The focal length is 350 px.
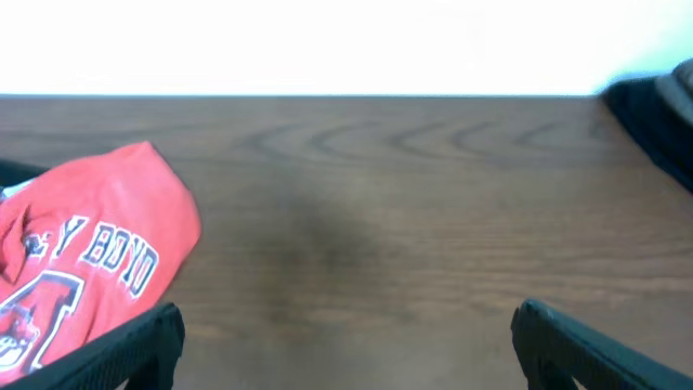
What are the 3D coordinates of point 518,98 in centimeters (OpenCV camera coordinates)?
(29.2, -17.0, 60.5)

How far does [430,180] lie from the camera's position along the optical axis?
18.69 inches

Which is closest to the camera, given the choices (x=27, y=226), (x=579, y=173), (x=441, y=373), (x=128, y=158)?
(x=441, y=373)

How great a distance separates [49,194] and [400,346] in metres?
0.404

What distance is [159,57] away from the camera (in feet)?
1.550

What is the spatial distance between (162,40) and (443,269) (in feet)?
1.490

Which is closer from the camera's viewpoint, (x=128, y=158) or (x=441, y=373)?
(x=441, y=373)

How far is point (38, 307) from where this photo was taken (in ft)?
1.037

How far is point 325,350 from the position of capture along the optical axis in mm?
335

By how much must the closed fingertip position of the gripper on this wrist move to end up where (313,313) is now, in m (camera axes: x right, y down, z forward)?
(-0.035, 0.085, 0.259)

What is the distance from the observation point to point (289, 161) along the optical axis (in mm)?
469

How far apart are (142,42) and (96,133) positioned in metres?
0.135

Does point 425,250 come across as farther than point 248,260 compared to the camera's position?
Yes

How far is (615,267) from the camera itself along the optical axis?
0.423 m

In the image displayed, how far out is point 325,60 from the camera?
50.3cm

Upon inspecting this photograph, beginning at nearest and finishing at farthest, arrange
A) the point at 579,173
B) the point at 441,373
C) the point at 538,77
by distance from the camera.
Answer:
the point at 441,373
the point at 579,173
the point at 538,77

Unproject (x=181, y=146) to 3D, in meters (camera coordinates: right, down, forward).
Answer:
(-0.223, -0.066, 0.465)

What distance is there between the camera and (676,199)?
0.502m

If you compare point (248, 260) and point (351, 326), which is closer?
point (351, 326)

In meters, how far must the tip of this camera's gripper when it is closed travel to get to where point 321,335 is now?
0.270

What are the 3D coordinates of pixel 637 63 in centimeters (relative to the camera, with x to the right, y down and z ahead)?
(47.3, -21.8, 57.2)

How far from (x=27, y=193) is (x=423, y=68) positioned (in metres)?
0.523

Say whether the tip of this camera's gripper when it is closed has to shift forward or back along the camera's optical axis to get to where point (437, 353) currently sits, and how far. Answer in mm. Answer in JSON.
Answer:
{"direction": "forward", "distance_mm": 248}

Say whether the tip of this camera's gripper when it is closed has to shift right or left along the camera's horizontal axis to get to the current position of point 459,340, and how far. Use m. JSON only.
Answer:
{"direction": "right", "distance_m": 0.112}

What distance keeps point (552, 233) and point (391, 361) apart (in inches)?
10.53

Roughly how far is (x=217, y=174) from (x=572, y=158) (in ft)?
1.685

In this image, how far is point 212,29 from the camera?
45.0 cm
